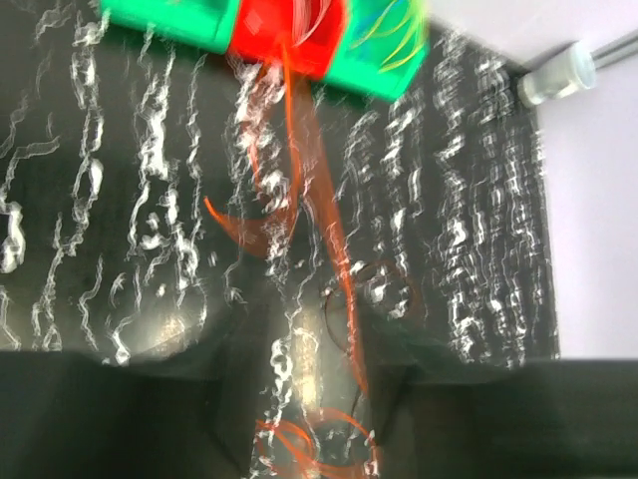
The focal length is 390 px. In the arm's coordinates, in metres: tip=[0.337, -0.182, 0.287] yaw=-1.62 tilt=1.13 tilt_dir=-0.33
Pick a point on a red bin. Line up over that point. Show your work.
Red bin: pixel (284, 35)
Where the gripper would land: (171, 305)
Offset right in the picture ≈ 0.099 m
Offset up in the picture ≈ 0.326 m
Picture right, in the arm's axes = (cos(yaw), sin(yaw)) = (cos(-1.62), sin(-1.62)) = (-0.049, -0.999)
Picture up, in the arm's axes = (-sin(yaw), cos(yaw)) = (0.999, -0.049)
Move = offset right × picture right + offset up × picture up = 0.099 × (-0.049, -0.999) + 0.326 × (0.999, -0.049) = (0.321, -0.115) m
Target = tip + move = (0.337, -0.182) + (0.321, -0.115) = (0.658, -0.297) m
Distance to move = √(0.321² + (-0.115)²) = 0.341 m
Lined up before moving (within 0.02 m)? 0.341 ≥ 0.02, so no
